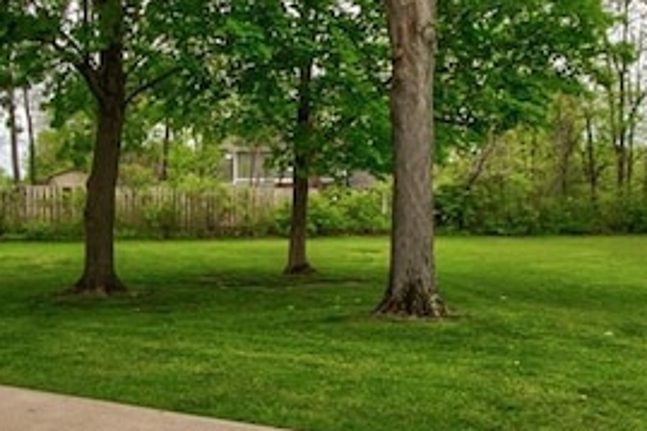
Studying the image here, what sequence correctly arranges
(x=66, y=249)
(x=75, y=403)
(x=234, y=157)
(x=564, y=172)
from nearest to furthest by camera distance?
1. (x=75, y=403)
2. (x=66, y=249)
3. (x=564, y=172)
4. (x=234, y=157)

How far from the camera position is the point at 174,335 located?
608 cm

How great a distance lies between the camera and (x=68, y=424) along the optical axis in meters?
3.07

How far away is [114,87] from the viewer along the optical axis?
8.24m

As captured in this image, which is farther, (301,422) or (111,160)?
(111,160)

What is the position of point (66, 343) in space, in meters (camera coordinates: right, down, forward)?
(-2.24, 1.12, 5.72)

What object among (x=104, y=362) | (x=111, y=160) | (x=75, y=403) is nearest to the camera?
(x=75, y=403)

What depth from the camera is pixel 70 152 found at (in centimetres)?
1024

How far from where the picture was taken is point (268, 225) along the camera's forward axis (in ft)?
70.2

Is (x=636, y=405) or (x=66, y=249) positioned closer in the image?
(x=636, y=405)

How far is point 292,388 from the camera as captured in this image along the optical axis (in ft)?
14.1

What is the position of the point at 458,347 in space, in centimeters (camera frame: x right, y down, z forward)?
(117, 115, 564)

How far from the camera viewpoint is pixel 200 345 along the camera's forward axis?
18.6 ft

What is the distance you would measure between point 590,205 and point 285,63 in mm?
20242

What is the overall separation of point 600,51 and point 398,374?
20.8ft

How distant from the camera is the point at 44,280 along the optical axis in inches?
411

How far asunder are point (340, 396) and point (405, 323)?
255 cm

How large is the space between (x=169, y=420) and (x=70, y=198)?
18071 mm

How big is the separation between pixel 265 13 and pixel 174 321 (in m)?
3.50

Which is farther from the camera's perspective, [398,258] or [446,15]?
[446,15]

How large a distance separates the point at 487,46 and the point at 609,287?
4.21 meters

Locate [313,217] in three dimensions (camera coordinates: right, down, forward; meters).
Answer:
(-0.31, 0.10, 21.81)

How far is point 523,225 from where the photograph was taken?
2448 centimetres
